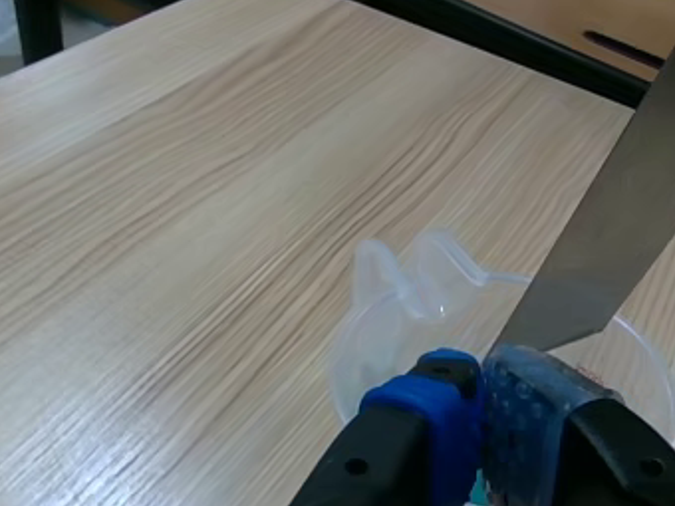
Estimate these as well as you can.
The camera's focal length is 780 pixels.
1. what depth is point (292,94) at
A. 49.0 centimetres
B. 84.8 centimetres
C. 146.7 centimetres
A. 49.0 centimetres
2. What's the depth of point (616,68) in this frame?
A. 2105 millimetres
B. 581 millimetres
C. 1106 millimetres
B. 581 millimetres
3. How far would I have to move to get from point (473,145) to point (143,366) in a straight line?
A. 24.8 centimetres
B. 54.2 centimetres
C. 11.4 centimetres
A. 24.8 centimetres
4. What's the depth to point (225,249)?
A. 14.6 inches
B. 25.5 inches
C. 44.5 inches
A. 14.6 inches
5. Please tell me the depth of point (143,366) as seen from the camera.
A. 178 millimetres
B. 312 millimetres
B. 312 millimetres
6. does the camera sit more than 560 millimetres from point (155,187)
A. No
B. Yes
A. No
